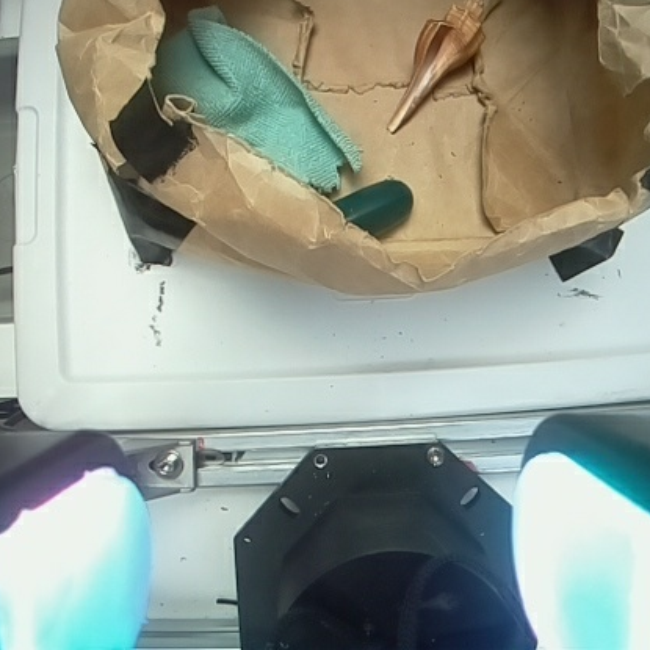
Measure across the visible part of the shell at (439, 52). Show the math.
True size ≈ 2.8 cm
Endpoints: (420, 33), (455, 68)
Size in the image = √((455 − 420)² + (68 − 33)²) = 49 px
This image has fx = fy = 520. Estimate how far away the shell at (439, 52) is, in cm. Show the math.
Distance from the camera = focal length × true size ÷ size in the image = 520 × 2.8 ÷ 49 = 29.7 cm
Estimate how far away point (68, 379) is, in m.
0.294
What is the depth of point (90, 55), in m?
0.194
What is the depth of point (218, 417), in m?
0.289
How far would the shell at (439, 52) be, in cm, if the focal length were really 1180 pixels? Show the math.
Distance from the camera = focal length × true size ÷ size in the image = 1180 × 2.8 ÷ 49 = 67.4 cm
